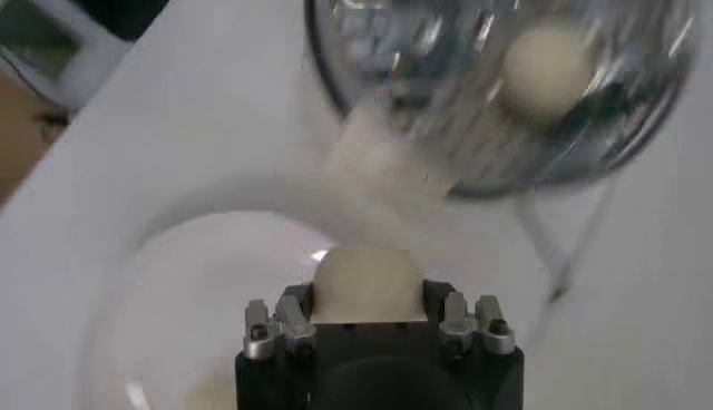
Which is closest to the camera between point 631,59 and point 113,332?
A. point 113,332 B. point 631,59
B
how far apart point 113,332 and point 202,178
A. 8.8 cm B. 18.3 cm
B
Estimate depth: point 692,283.
A. 33.4 cm B. 59.0 cm
B
From the camera, how far is point 660,29?
A. 21.0 cm B. 30.2 cm
B
